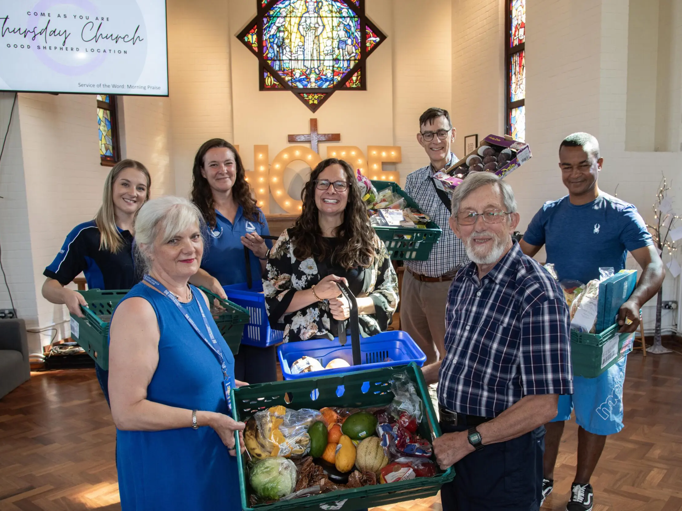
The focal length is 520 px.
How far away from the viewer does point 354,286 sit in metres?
2.23

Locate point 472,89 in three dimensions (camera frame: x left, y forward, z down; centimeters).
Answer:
(-212, 832, -269)

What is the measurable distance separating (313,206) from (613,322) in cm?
133

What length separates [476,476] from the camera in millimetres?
1513

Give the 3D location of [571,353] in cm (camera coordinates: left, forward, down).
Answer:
(-89, 198, 38)

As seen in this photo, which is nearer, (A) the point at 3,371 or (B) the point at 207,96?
(A) the point at 3,371

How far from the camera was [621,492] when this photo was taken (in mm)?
2804

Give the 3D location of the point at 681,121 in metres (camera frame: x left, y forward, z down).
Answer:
(-3.81, 5.70, -1.50)

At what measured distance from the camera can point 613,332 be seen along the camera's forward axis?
2011 millimetres

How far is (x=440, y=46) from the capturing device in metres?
8.96

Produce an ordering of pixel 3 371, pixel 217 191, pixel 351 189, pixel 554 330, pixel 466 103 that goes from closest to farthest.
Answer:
pixel 554 330
pixel 351 189
pixel 217 191
pixel 3 371
pixel 466 103

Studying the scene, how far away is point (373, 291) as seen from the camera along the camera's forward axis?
2.31 meters

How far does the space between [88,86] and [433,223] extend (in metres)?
4.40

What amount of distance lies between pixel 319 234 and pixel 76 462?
8.07ft

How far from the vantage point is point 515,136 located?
24.7ft

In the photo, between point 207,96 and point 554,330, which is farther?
point 207,96

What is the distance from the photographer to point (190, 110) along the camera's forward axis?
8906 mm

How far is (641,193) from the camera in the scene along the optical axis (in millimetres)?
5732

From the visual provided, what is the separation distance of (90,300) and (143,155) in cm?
625

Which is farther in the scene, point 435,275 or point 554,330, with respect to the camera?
point 435,275

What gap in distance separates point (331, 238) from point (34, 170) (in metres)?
4.70

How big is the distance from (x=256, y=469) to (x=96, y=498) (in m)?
2.24

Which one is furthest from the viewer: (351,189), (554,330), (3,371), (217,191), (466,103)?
(466,103)
